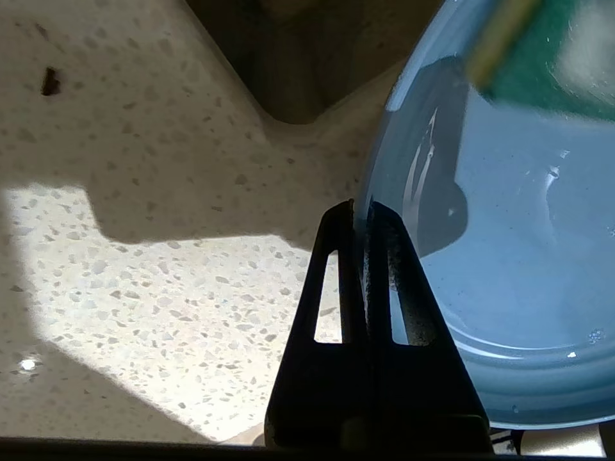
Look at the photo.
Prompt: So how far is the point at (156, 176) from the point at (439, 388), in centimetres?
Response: Somewhere around 10.2 cm.

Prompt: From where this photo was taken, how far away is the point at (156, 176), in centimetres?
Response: The point at (156, 176) sits about 13.2 cm away.

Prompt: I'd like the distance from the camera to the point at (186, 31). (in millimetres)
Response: It's about 114 mm away.

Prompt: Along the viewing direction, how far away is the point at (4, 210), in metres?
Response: 0.130 m or so.

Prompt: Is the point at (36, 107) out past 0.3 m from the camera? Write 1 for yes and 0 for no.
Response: 0

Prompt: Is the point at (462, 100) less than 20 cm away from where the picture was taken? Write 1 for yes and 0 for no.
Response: 1

